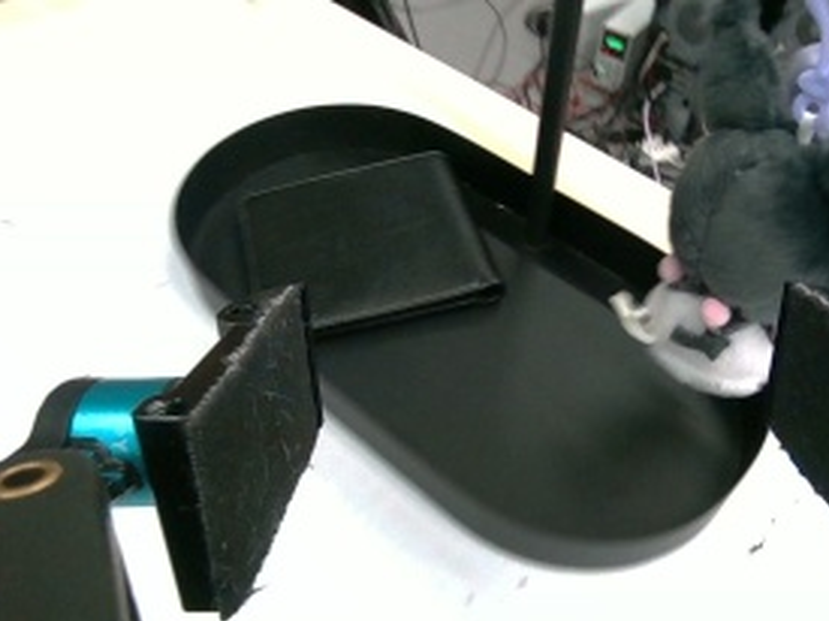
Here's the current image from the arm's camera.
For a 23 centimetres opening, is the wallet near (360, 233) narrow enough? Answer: yes
